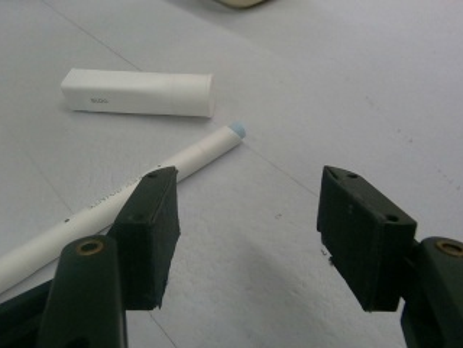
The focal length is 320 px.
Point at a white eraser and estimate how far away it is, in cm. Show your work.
Location: (126, 92)
Edges: (61, 89), (210, 95)
Apparent span = sqrt((210 - 61)**2 + (95 - 89)**2) = 149 px
True span ~ 8.7 cm
Distance from the camera = focal length * true span / apparent span = 320 * 8.7 / 149 = 18.7 cm
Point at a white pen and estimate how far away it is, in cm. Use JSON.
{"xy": [15, 266], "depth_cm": 12.7}
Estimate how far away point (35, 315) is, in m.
0.060
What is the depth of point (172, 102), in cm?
17.9
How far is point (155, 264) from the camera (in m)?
0.071
